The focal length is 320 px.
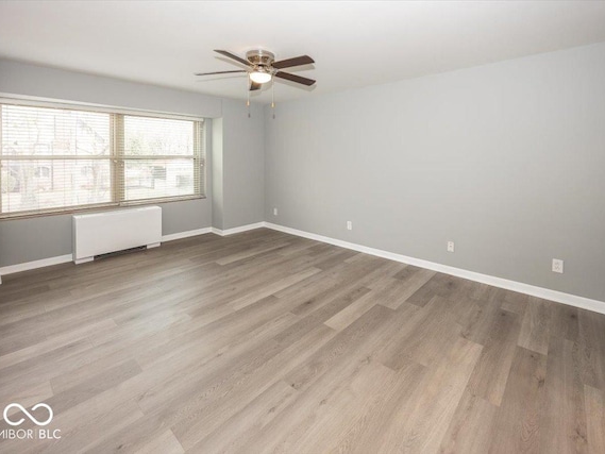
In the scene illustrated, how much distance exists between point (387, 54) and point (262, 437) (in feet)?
11.1

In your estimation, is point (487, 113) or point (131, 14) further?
point (487, 113)

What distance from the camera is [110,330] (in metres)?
2.71

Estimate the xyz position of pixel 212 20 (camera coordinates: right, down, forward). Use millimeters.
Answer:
(-705, -1621, 2552)

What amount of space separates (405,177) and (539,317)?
2.21 m

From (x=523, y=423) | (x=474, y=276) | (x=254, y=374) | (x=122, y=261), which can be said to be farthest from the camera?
(x=122, y=261)

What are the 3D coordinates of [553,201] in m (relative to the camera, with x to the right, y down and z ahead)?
(2.48, -0.25, 3.04)

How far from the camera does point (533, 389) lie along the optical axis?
192 cm

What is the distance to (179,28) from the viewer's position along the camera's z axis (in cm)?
270

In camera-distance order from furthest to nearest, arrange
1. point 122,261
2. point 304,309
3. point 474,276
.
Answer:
point 122,261
point 474,276
point 304,309

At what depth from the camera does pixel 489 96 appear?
11.0 feet

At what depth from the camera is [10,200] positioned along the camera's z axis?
13.3 feet

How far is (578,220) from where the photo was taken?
115 inches

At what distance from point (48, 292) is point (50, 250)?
1.14 meters

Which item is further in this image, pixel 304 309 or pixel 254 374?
pixel 304 309

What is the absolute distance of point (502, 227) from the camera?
342cm

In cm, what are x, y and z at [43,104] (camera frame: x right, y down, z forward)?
(-319, -151, 411)

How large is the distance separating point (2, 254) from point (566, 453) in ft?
18.0

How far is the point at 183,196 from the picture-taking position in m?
5.77

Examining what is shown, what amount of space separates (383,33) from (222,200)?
12.9ft

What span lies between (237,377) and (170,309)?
1280 millimetres

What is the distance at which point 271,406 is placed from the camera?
1.85 meters
